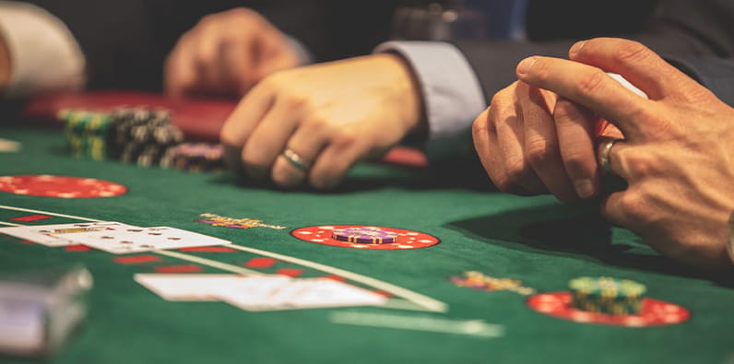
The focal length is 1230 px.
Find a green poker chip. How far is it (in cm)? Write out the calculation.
Position in the image: (607, 295)
Endpoints: (571, 291), (643, 298)
Size in the image = sqrt((643 - 571)**2 + (298 - 291)**2) = 72 px
Real size ~ 3.9 cm
Distance = focal length * real size / size in the image = 1230 * 3.9 / 72 = 66.6 cm
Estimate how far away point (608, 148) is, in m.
0.818
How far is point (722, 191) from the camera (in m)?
0.773
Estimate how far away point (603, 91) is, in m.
0.796
